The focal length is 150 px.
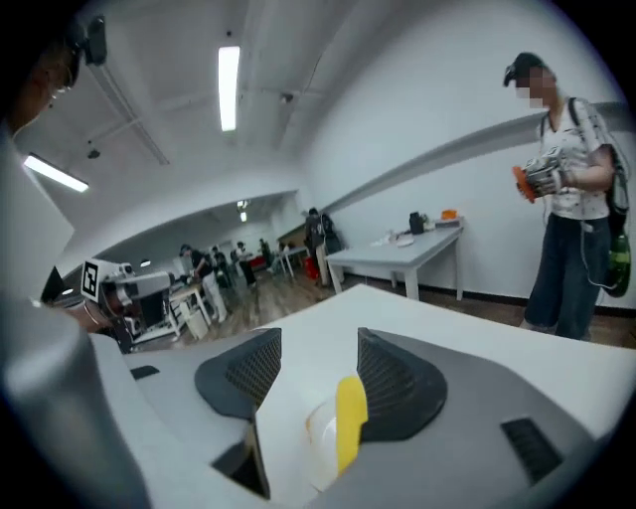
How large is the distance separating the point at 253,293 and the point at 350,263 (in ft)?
11.465

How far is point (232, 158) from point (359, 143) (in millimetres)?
2698

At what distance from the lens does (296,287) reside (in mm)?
3478

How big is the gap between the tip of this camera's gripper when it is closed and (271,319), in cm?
254.2

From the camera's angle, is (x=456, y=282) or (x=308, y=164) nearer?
(x=456, y=282)

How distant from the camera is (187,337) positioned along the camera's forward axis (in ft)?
7.422

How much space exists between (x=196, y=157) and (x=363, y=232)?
3.759 metres

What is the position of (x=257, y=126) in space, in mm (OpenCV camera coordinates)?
(-1196, -2541, 2313)

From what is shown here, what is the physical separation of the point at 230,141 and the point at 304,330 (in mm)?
3973

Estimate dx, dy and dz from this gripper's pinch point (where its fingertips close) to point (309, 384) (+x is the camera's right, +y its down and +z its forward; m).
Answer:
(-0.010, 0.196, 0.131)

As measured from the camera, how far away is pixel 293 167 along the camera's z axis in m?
3.319

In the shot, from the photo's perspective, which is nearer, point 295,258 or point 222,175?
point 222,175

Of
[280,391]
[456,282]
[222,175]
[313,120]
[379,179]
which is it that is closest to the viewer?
[280,391]

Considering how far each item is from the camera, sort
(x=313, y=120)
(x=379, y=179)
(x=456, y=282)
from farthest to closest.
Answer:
1. (x=313, y=120)
2. (x=379, y=179)
3. (x=456, y=282)

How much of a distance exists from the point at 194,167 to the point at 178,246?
14.672 feet

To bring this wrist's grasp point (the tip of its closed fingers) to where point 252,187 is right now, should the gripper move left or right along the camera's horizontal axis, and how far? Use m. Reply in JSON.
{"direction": "left", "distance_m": 1.420}

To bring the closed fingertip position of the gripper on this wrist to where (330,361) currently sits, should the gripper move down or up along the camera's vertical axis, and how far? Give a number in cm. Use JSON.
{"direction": "down", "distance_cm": 17.6}

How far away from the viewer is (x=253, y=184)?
2966 millimetres

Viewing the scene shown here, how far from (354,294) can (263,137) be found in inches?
148.04

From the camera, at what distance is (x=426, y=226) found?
1356 mm

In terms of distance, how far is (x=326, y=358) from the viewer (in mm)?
295

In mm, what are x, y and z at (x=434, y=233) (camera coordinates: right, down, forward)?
(1032, -197, 1134)

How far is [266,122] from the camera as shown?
7.491 feet

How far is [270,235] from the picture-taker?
6591 millimetres

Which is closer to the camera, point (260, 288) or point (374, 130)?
point (374, 130)

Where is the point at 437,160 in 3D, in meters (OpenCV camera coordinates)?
(1.156, -0.920, 1.085)

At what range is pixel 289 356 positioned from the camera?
0.331 m
